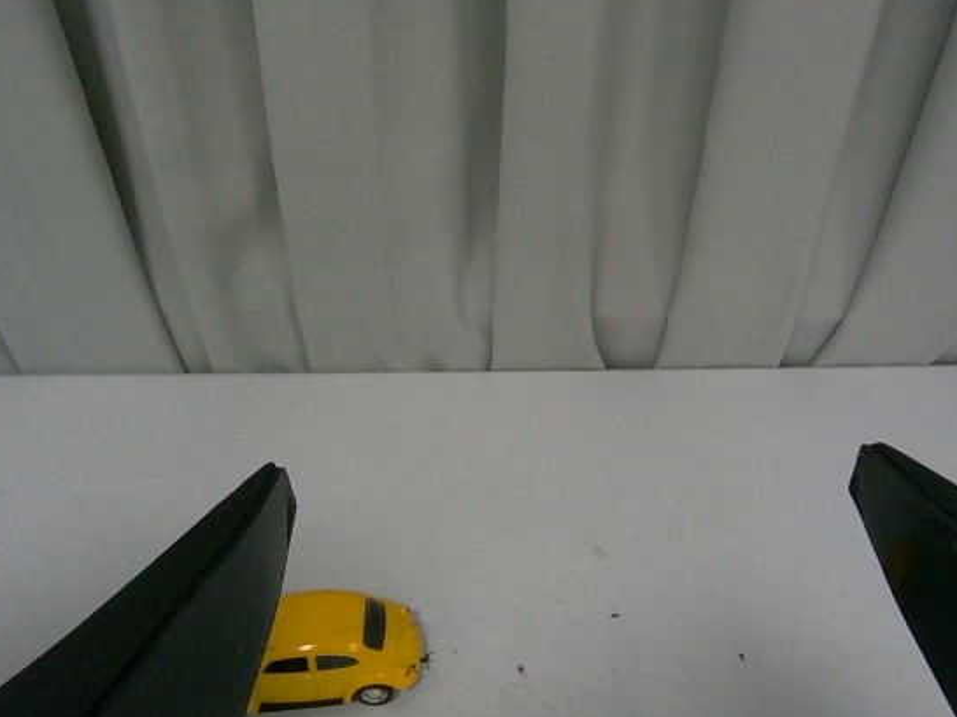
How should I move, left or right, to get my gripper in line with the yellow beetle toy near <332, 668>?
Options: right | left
left
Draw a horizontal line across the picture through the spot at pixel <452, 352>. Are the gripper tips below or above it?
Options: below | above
below
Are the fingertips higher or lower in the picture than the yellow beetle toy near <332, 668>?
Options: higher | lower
higher
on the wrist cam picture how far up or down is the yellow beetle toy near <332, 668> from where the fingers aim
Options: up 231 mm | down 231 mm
down 231 mm
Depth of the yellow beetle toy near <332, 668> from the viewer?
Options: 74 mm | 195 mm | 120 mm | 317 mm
317 mm
